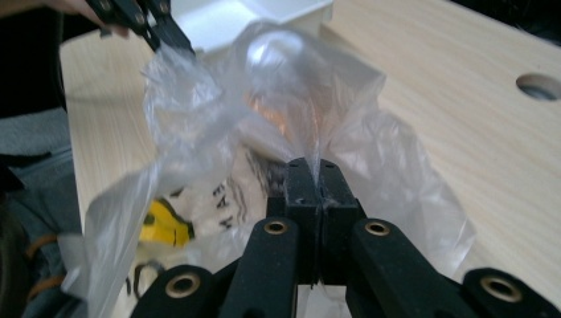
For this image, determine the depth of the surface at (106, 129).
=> That's 37.2 cm.
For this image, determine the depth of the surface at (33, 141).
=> That's 131.1 cm.
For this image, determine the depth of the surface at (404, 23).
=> That's 44.8 cm.
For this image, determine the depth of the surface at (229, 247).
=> That's 21.9 cm.
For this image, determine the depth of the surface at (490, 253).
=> That's 23.3 cm.
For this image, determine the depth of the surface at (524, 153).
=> That's 28.5 cm.
